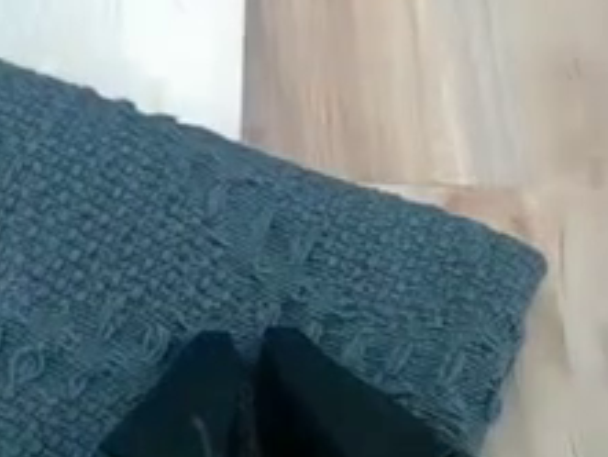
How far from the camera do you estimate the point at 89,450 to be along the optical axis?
0.103 metres

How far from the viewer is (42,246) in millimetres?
111

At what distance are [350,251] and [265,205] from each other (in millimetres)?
12

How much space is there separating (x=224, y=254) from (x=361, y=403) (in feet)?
0.115

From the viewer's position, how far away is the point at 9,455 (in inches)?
3.90

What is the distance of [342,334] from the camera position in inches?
4.40

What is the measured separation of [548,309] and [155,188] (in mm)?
51

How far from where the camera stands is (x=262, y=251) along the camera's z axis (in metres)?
0.115

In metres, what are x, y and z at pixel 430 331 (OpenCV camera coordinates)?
(0.014, 0.012, 0.109)

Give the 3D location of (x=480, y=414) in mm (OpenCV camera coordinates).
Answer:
(19, 20, 102)

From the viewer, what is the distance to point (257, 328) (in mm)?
112

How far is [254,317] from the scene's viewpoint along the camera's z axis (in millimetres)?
113

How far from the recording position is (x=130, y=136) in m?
0.116

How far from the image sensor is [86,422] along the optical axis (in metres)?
0.104

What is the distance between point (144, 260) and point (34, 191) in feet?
0.056

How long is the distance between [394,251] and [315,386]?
0.029 m

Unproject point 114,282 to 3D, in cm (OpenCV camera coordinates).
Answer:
(-2.4, 0.7, 11.2)
